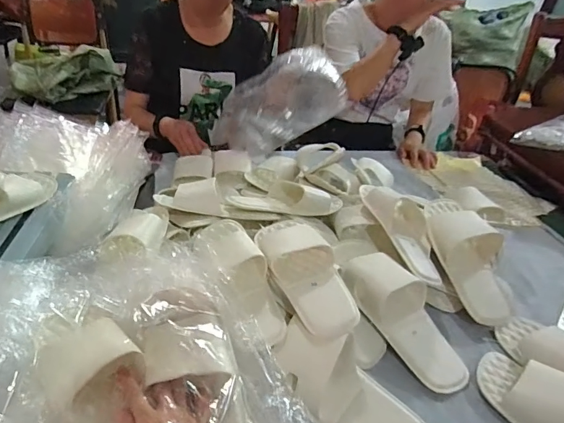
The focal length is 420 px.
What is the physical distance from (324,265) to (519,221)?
1.707ft

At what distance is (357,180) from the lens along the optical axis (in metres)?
0.89

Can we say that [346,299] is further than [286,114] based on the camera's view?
No

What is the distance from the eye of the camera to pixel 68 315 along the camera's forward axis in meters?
0.51

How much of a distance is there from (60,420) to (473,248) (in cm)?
68.9

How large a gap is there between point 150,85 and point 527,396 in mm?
1043

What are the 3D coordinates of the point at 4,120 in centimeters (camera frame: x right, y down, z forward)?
(-58.9, -19.3, 83.7)

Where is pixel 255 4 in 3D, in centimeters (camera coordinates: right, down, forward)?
(-17.4, -123.2, 264.1)

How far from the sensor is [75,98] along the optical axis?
1.75m

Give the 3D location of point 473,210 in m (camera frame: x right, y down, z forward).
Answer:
(0.347, 0.002, 0.834)

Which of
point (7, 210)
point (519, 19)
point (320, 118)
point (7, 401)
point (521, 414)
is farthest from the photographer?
point (519, 19)

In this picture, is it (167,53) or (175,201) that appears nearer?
(175,201)

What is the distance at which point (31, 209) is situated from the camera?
26.72 inches

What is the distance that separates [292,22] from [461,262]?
3.450 ft

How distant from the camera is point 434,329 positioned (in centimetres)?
65.7

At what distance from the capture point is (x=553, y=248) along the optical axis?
0.92 metres

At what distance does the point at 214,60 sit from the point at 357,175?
52.5 cm

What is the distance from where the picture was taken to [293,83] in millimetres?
961

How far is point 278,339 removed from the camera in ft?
1.84

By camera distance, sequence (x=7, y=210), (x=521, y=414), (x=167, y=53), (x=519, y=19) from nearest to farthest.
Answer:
1. (x=521, y=414)
2. (x=7, y=210)
3. (x=167, y=53)
4. (x=519, y=19)

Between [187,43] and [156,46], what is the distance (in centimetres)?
8.2

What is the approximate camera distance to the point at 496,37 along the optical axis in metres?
2.40
